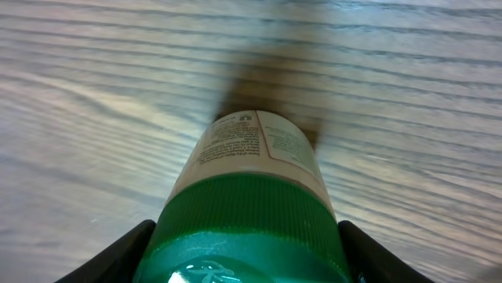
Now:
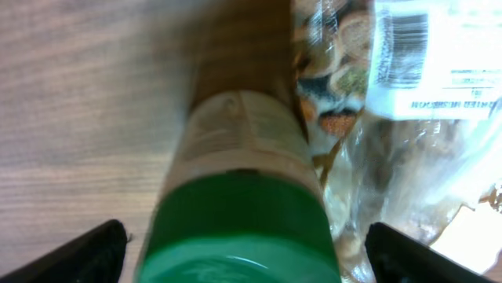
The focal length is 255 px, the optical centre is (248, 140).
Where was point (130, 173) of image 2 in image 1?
[472, 204]
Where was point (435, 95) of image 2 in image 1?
out of view
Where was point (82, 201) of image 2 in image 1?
[378, 212]
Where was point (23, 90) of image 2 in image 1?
[484, 86]
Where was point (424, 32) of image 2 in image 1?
out of view
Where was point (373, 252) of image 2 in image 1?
on the gripper
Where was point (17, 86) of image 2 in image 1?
[485, 79]
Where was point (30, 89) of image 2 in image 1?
[494, 87]
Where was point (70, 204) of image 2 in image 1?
[360, 210]
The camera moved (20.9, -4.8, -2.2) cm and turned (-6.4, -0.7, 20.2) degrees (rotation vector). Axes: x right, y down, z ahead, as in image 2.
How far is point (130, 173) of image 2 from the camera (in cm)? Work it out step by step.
Match in image 1: (472, 204)
Lens distortion: small
Corrected for the turn = (472, 204) rotated by (6.4, 0.7, -20.2) degrees = (480, 94)
Parallax in x = 480 - 130 = 350 px
Pixels from centre = 480 - 248 = 232 px
Depth = (focal length * move right - pixels from centre * move ahead) / parallax = (255 * 20.9 - 232 * (-2.2)) / 350 = (5329.5 - (-510.4)) / 350 = 5839.9 / 350 = 16.7 cm
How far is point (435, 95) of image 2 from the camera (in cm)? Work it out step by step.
Match in image 1: out of view, so can't triangulate
Depth by eye ~ 9.0 cm
